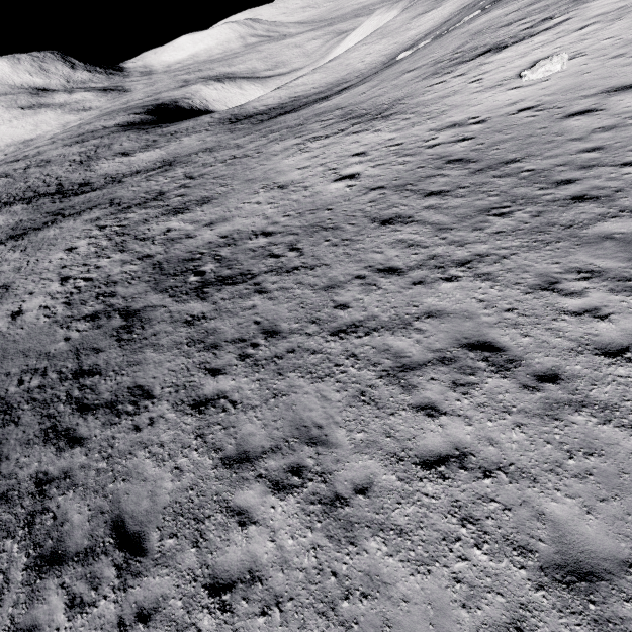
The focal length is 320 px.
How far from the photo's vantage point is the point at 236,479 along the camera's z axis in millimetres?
6653

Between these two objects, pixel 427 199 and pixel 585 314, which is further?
pixel 427 199

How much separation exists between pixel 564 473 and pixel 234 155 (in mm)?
33901

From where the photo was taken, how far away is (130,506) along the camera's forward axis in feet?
22.7

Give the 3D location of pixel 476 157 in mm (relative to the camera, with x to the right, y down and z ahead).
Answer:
(6739, -6650, 13562)

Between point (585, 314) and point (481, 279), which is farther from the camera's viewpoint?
point (481, 279)

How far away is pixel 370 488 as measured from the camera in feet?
19.0

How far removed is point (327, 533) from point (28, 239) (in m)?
34.6

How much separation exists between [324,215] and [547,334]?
10317 mm

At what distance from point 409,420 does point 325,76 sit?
250ft

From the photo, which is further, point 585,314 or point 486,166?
point 486,166

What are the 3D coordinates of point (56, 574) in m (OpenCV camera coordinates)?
(-5.04, 5.03, 6.27)

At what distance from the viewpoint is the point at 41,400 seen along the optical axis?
34.7 ft

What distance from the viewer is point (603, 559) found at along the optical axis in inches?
168

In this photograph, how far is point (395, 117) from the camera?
2122cm

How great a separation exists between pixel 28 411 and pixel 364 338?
10907mm

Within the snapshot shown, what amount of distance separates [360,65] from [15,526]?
246 feet

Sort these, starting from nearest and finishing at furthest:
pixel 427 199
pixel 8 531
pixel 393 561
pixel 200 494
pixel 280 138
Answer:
1. pixel 393 561
2. pixel 200 494
3. pixel 8 531
4. pixel 427 199
5. pixel 280 138

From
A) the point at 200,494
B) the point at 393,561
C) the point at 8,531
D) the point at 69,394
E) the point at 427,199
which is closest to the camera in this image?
the point at 393,561

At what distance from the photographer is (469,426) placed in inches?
237

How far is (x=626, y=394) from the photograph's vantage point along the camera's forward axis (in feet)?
18.3

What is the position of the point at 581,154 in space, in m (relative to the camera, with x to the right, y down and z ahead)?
(9.01, -5.48, 10.96)

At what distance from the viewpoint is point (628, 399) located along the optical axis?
18.1ft
